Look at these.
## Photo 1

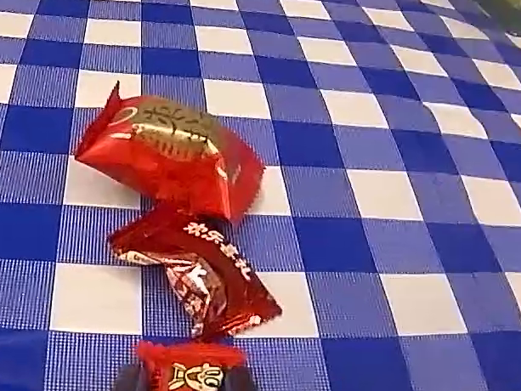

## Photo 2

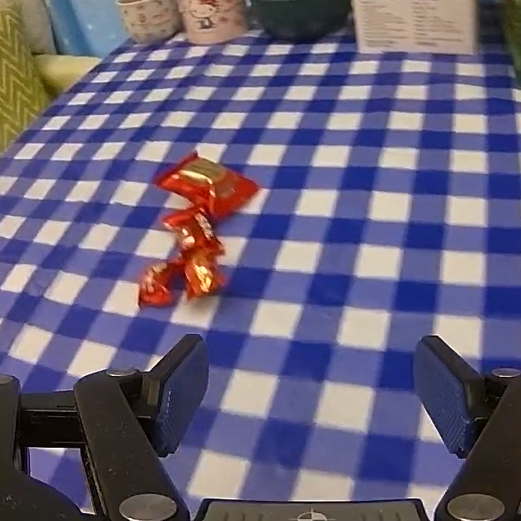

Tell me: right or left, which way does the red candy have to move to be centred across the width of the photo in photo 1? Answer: right
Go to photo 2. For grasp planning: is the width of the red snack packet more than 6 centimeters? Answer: No.
